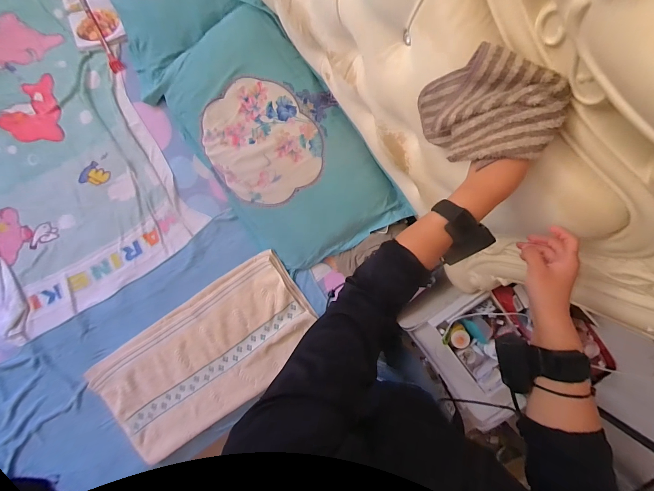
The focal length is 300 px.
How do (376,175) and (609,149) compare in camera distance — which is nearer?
(609,149)

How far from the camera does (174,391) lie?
0.927m

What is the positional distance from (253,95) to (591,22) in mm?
731

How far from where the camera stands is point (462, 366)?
35.53 inches

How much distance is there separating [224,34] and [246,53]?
0.234 ft

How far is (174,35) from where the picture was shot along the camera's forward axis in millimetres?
804

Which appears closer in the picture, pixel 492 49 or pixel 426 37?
pixel 492 49

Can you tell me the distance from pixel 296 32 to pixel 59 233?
87.5 cm

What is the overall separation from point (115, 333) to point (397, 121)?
39.16 inches

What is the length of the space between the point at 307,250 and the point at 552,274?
604 mm

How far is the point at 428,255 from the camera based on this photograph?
38.4cm

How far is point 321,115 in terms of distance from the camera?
0.813 metres

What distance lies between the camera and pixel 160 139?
0.905 metres

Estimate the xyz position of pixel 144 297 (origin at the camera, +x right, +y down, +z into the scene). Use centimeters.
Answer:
(-55.8, 16.0, 92.2)

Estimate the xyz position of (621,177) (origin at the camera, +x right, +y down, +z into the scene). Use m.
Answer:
(0.339, -0.079, 0.348)

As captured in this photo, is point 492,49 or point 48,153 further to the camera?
point 48,153

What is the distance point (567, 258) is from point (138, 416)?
3.762 ft

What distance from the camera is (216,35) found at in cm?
81.6

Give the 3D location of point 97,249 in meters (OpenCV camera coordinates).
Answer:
(-0.692, 0.011, 0.909)

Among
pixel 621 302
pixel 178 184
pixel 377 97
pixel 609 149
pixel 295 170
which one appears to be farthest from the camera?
pixel 178 184

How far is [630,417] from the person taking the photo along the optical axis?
0.903 meters

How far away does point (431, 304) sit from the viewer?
96.4 cm

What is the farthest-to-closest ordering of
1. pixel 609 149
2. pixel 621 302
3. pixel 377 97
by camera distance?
pixel 377 97
pixel 621 302
pixel 609 149
